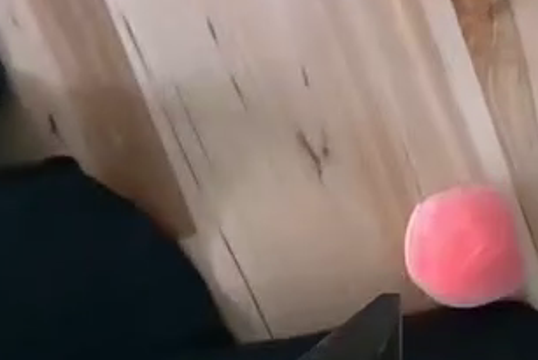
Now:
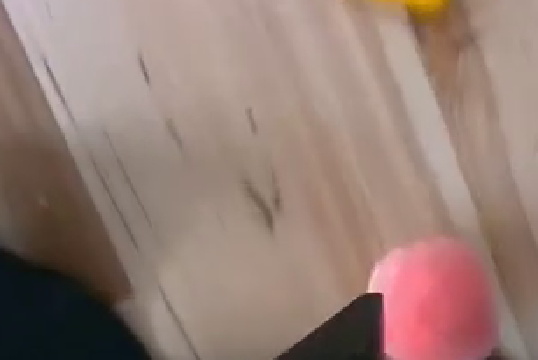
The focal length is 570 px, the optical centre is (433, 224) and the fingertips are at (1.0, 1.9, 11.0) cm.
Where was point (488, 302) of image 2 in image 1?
[515, 245]
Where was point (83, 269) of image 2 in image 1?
[151, 200]
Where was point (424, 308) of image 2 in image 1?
[457, 248]
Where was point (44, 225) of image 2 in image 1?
[119, 162]
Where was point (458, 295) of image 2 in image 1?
[488, 238]
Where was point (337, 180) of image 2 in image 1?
[380, 131]
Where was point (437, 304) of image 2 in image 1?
[468, 245]
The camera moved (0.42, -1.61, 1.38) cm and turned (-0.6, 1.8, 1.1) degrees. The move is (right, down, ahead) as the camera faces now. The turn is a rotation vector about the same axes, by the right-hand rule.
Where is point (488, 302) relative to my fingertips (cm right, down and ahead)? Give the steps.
Same point in image 1: (515, 245)
Lens distortion: small
With the camera's turn undone = (515, 245) rotated by (0.6, -1.8, -1.1) degrees = (497, 238)
Parallax in y = 238 - 302 = -64 px
Pixels from centre = 238 - 224 = 14 px
Depth = (focal length * move down - pixels from centre * move ahead) / parallax = (570 * (-1.61) - 14 * 1.38) / (-64) = (-917.7 - 19.32) / (-64) = -937.02 / (-64) = 14.6 cm
Right of the camera = (x - centre x) * depth / focal length = (488 - 433) * 14.6 / 570 = 1.4 cm
Down from the camera = (y - centre y) * depth / focal length = (302 - 224) * 14.6 / 570 = 2.0 cm
From the fingertips = (right, down, depth) - fingertips = (1.4, 2.0, 14.6) - (1.0, 1.9, 11.0) = (0.4, 0.1, 3.6) cm
Between the fingers? no
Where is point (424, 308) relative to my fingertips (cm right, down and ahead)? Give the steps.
Same point in image 1: (457, 248)
Lens distortion: small
With the camera's turn undone = (457, 248) rotated by (0.6, -1.8, -1.1) degrees = (439, 242)
Parallax in y = 242 - 308 = -66 px
Pixels from centre = 242 - 224 = 18 px
Depth = (focal length * move down - pixels from centre * move ahead) / parallax = (570 * (-1.61) - 18 * 1.38) / (-66) = (-917.7 - 24.84) / (-66) = -942.54 / (-66) = 14.3 cm
Right of the camera = (x - centre x) * depth / focal length = (424 - 433) * 14.3 / 570 = -0.2 cm
Down from the camera = (y - centre y) * depth / focal length = (308 - 224) * 14.3 / 570 = 2.1 cm
From the fingertips = (right, down, depth) - fingertips = (-0.2, 2.1, 14.3) - (1.0, 1.9, 11.0) = (-1.2, 0.2, 3.3) cm
Between the fingers? no
